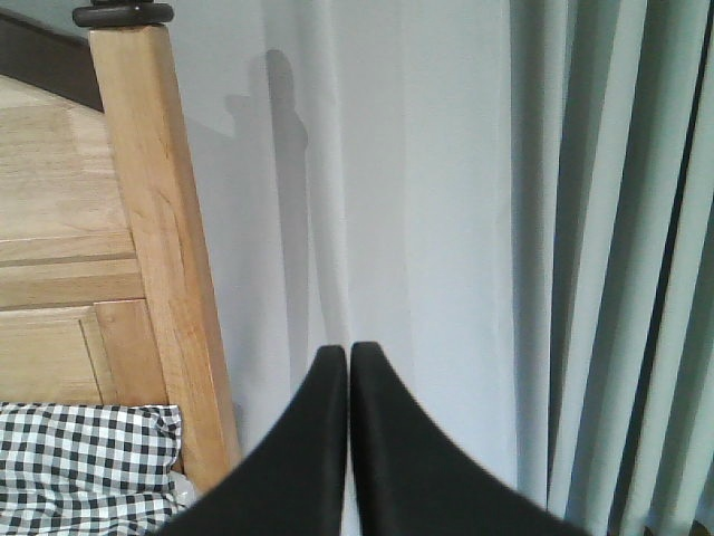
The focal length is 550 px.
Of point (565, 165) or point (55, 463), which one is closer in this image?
point (55, 463)

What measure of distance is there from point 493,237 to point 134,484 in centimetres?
53.6

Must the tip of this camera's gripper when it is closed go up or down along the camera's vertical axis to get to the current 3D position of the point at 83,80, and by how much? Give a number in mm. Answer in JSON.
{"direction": "up", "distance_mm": 194}

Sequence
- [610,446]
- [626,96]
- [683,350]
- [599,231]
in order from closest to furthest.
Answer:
[626,96]
[599,231]
[683,350]
[610,446]

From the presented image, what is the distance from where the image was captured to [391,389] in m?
0.097

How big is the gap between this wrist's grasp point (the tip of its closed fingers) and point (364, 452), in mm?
30

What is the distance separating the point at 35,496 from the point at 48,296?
0.733ft

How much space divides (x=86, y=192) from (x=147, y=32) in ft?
0.615

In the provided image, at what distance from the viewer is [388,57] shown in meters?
0.674

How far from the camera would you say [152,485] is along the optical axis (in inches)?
26.35

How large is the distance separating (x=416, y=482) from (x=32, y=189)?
0.650m

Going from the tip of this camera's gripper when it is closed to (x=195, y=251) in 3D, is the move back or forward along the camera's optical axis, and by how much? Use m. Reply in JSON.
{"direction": "forward", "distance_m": 0.519}

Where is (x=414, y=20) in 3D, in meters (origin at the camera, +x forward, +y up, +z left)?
(0.663, 0.265, -0.081)

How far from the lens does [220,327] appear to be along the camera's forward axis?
2.346 ft

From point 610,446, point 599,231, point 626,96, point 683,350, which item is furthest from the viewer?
point 610,446

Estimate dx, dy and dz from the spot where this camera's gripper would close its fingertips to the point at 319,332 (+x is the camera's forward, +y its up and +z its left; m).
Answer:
(0.655, -0.094, 0.038)

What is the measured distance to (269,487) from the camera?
2.69 inches

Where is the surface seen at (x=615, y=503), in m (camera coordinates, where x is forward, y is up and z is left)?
(1.036, -0.479, -0.495)

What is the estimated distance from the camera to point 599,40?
2.420ft

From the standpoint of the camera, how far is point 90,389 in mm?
700

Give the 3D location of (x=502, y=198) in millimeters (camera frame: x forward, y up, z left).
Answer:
(715, 58, -200)

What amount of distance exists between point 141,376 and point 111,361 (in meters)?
0.041

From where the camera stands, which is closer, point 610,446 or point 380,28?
point 380,28

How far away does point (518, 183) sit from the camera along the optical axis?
0.798 meters

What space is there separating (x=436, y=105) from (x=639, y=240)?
391mm

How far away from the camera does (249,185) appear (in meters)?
0.752

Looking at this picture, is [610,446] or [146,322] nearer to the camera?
[146,322]
